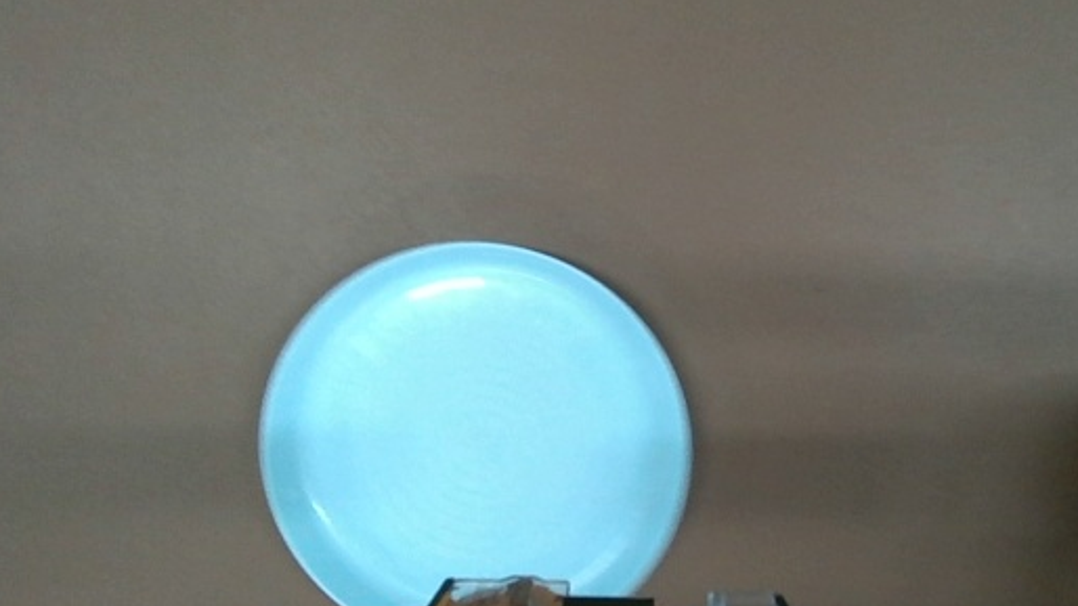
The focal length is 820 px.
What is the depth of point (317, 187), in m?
0.355
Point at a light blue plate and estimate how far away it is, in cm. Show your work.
Position in the image: (472, 414)
Endpoints: (261, 452), (684, 401)
Apparent span = sqrt((684 - 261)^2 + (452 - 401)^2) = 426 px
True span: about 18.6 cm
Distance from the camera = focal length * true span / apparent span = 820 * 18.6 / 426 = 35.8 cm
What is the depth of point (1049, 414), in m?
0.393
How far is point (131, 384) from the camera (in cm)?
36.1
